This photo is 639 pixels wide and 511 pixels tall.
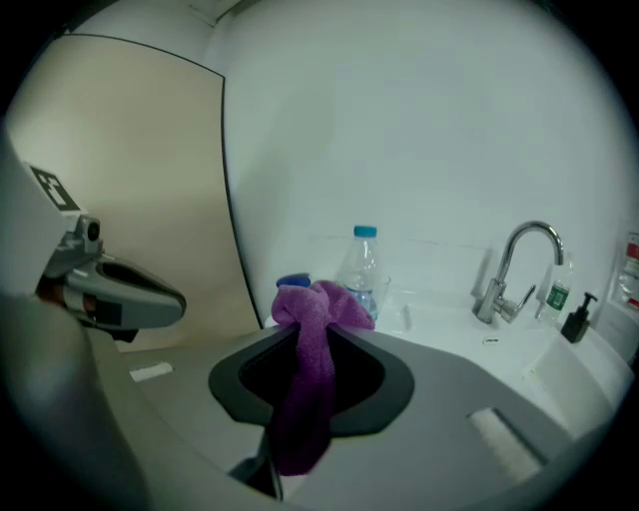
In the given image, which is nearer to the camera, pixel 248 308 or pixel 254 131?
pixel 254 131

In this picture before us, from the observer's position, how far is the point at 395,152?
320mm

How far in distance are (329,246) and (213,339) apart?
21.36 inches

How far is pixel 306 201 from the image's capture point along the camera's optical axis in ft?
1.448

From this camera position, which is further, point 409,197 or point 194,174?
point 194,174

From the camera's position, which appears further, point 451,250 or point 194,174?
point 194,174

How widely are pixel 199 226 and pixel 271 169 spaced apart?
322 mm

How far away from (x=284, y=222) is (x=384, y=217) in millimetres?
310

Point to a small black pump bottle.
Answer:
(575, 318)

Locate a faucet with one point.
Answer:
[488,301]

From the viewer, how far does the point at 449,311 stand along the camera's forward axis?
0.316 meters

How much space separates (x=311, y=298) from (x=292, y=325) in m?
0.023

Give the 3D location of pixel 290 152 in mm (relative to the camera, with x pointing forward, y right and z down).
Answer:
(423, -94, -321)

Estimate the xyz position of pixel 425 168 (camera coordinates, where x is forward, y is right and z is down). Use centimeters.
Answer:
(30.1, 26.4, -21.2)

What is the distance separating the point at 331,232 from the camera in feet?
1.415

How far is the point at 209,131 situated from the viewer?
443 millimetres

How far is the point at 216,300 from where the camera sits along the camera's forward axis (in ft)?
1.566

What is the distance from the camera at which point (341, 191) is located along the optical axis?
39.6 centimetres

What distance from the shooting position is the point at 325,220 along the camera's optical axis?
0.431m
